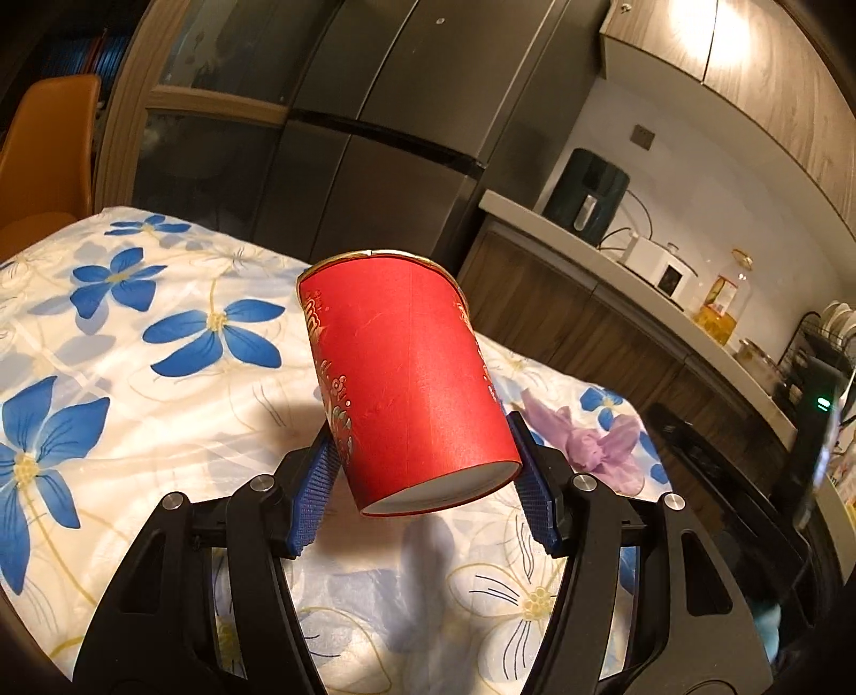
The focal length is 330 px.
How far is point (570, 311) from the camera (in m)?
0.715
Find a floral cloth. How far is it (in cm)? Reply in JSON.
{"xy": [155, 358], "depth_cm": 14.0}
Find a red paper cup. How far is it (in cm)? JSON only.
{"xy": [411, 404], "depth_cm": 8.2}
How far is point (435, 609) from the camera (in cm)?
10.2
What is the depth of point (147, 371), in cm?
13.1
